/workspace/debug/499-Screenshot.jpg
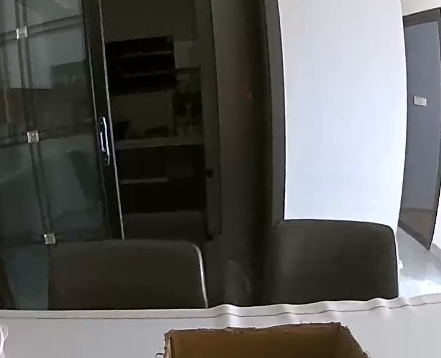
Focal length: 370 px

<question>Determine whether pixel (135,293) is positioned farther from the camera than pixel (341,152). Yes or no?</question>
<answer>No.</answer>
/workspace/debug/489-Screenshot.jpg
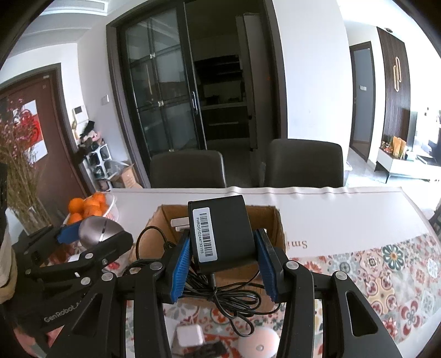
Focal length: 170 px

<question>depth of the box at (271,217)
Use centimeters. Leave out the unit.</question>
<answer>30</answer>
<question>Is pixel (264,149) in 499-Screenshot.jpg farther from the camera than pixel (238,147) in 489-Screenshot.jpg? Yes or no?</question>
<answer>No.</answer>
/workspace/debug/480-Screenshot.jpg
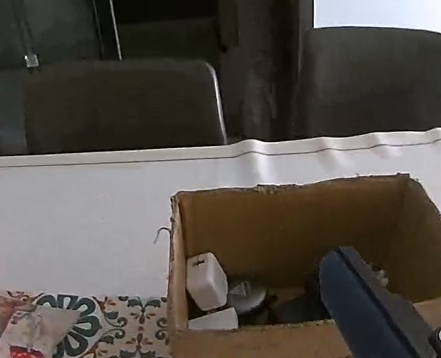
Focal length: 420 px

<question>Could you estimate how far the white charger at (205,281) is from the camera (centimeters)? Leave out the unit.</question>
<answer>38</answer>
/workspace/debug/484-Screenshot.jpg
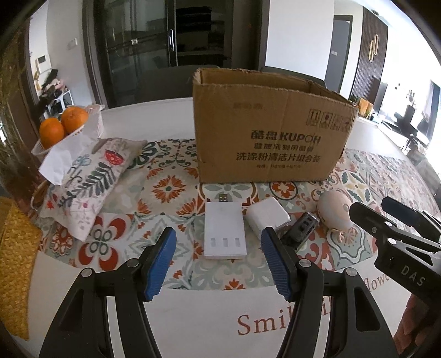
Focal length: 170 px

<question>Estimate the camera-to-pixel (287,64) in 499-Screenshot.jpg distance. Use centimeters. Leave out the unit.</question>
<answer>143</answer>
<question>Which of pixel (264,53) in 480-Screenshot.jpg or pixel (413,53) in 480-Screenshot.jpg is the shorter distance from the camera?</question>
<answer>pixel (413,53) in 480-Screenshot.jpg</answer>
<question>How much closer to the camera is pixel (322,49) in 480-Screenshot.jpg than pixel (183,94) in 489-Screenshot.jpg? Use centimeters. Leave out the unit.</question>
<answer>47</answer>
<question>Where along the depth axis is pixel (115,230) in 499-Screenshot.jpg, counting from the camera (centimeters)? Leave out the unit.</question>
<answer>161</answer>
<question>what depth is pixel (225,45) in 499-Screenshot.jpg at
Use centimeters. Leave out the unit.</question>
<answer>162</answer>
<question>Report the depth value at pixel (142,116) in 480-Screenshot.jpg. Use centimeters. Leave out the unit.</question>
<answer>70</answer>
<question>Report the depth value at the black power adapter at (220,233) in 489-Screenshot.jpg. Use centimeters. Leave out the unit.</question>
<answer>11</answer>
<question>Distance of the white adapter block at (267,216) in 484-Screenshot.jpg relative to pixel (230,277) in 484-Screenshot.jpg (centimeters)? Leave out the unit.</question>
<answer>8</answer>
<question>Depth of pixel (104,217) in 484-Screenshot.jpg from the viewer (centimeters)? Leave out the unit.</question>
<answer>22</answer>
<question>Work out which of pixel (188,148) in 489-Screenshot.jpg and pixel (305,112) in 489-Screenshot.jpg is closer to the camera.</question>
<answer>pixel (305,112) in 489-Screenshot.jpg</answer>
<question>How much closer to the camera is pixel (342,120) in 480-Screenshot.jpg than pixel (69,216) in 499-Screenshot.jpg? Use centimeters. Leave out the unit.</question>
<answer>75</answer>
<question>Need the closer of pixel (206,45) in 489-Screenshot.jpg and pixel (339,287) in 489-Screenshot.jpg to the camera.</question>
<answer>pixel (339,287) in 489-Screenshot.jpg</answer>
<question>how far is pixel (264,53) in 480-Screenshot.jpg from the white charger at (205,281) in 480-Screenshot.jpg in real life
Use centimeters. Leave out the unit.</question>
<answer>144</answer>
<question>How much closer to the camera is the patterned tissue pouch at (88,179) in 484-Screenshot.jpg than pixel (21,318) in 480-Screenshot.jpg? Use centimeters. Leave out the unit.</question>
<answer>17</answer>
